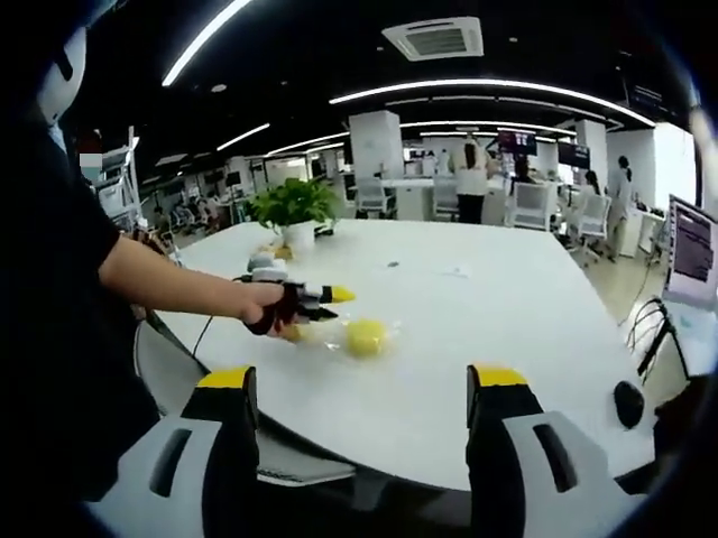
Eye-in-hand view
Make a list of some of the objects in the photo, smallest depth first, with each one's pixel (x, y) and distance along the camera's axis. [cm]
yellow ball: [366, 337]; 41.6 cm
green potted plant: [293, 209]; 88.2 cm
white office chair: [530, 206]; 210.3 cm
black monitor: [512, 142]; 246.8 cm
white office chair: [444, 194]; 316.3 cm
white office chair: [371, 197]; 361.5 cm
black monitor: [175, 187]; 449.9 cm
black monitor: [232, 178]; 477.0 cm
black monitor: [213, 177]; 494.9 cm
black monitor: [318, 169]; 532.9 cm
black monitor: [348, 151]; 546.5 cm

